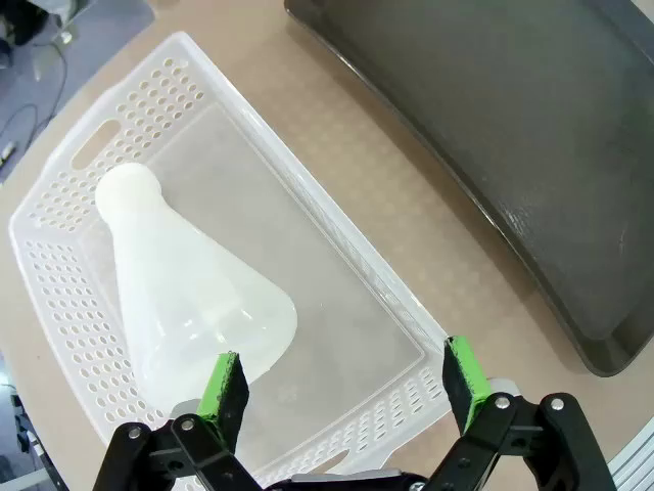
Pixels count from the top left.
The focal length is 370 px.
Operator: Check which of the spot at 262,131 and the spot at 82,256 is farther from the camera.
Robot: The spot at 82,256
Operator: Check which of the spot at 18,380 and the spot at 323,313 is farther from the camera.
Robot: The spot at 18,380
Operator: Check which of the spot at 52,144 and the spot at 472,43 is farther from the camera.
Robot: The spot at 52,144
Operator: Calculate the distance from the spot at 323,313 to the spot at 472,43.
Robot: 0.244 m
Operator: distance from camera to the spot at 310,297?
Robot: 0.253 m
